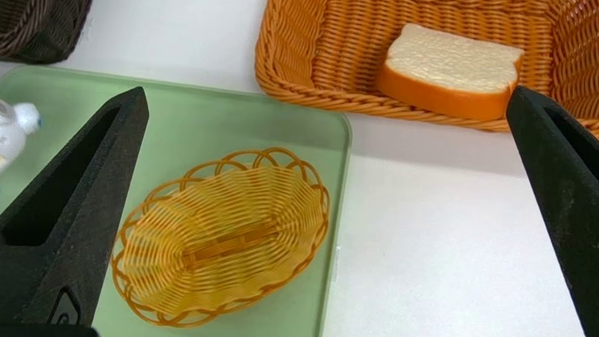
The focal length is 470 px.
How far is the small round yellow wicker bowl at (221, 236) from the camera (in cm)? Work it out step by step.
Real span ≈ 18.3 cm
Opposite edges: (119, 291), (321, 183)
Span in pixels = √((321 − 119)² + (291 − 183)²) = 229 px
Depth = focal length × real span / span in pixels = 470 × 18.3 / 229 = 37.6 cm
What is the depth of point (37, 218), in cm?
8.1
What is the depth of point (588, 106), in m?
0.38
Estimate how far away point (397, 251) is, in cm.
40.5
